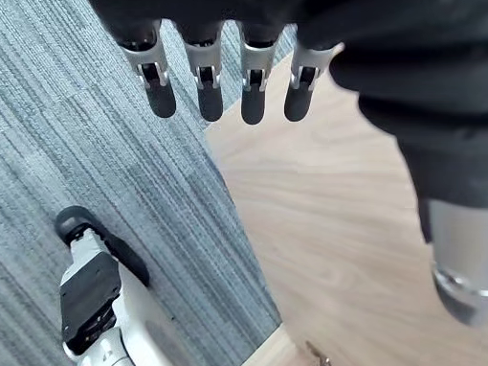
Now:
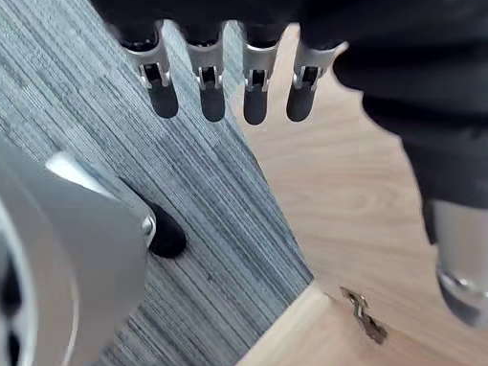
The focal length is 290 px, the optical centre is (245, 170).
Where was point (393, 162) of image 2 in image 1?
[360, 255]
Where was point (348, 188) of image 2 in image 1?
[316, 259]
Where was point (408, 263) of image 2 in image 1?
[372, 351]
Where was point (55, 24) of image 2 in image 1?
[21, 38]
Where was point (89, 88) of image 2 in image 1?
[54, 110]
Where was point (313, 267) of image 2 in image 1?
[282, 312]
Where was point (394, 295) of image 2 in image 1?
out of view
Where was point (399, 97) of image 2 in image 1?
on the gripper
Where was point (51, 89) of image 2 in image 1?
[11, 110]
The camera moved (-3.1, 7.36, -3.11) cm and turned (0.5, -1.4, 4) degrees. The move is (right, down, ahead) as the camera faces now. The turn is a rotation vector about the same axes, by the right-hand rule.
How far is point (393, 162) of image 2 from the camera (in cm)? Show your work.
Match in image 1: (360, 255)
Lens distortion: small
With the camera's turn undone = (360, 255) rotated by (-0.5, 1.4, -4) degrees = (374, 250)
Disparity in y = 250 − 162 = 88 px
Pixels from centre = 250 − 170 = 80 px
Depth = (focal length × move down − pixels from centre × move ahead) / disparity = (290 × 7.36 − 80 × (-3.11)) / 88 = (2134.4 − (-248.8)) / 88 = 2383.2 / 88 = 27.1 cm
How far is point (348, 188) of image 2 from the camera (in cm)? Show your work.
Match in image 1: (316, 259)
Lens distortion: small
With the camera's turn undone = (316, 259) rotated by (-0.5, 1.4, -4) degrees = (330, 257)
Disparity in y = 257 − 188 = 69 px
Pixels from centre = 257 − 170 = 87 px
Depth = (focal length × move down − pixels from centre × move ahead) / disparity = (290 × 7.36 − 87 × (-3.11)) / 69 = (2134.4 − (-270.57)) / 69 = 2404.97 / 69 = 34.9 cm
